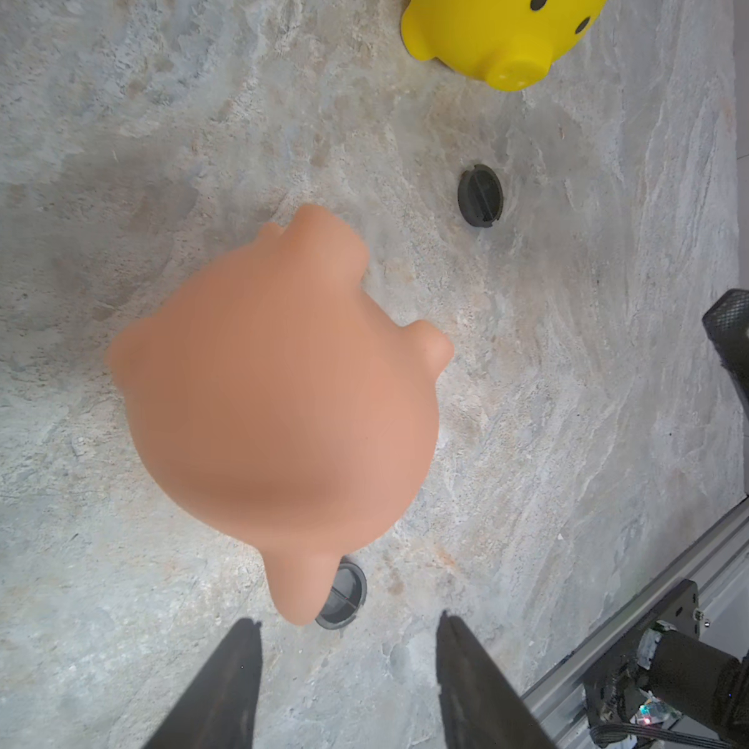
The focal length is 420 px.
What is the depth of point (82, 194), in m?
0.17
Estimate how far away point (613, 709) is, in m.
0.37
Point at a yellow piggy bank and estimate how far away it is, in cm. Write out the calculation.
Pixel: (501, 40)
Edge pixels: (406, 45), (573, 45)
Span in pixels = 573 - 406 = 167 px
Real span ≈ 9.0 cm
Depth = focal length * real span / span in pixels = 420 * 9.0 / 167 = 22.6 cm
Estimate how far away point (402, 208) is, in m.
0.25
